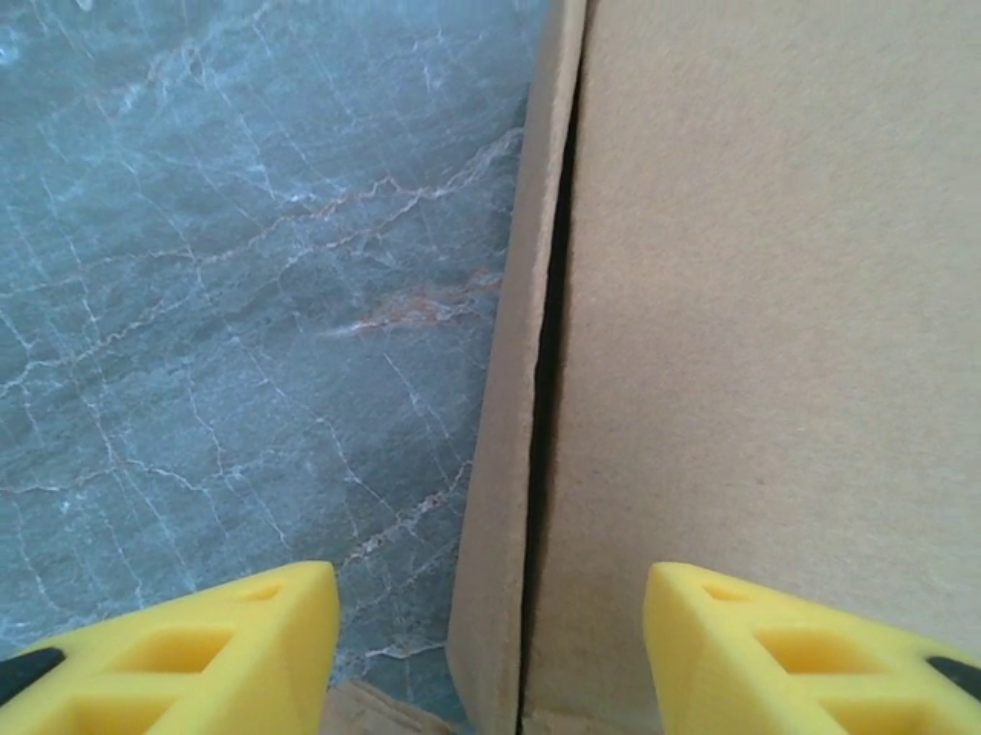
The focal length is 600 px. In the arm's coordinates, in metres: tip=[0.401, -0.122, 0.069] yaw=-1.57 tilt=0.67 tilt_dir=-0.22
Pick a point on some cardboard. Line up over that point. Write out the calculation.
Cardboard: at (733, 375)
Spot straight below the gripper: (454, 553)
Error right in the picture ≈ 0.046 m
Error up in the picture ≈ 0.036 m
Picture right, in the arm's axes = (cos(yaw), sin(yaw)) = (cos(-1.57), sin(-1.57)) = (0.001, -1.000)
Picture up, in the arm's axes = (-sin(yaw), cos(yaw)) = (1.000, 0.001)
Move = error right × picture right + error up × picture up = 0.046 × (0.001, -1.000) + 0.036 × (1.000, 0.001) = (0.036, -0.046) m
Goal = tip + move = (0.401, -0.122) + (0.036, -0.046) = (0.437, -0.168) m
Length of the move = √(0.036² + (-0.046)²) = 0.058 m
Lined up before moving (within 0.02 m)? 0.058 ≥ 0.02, so no
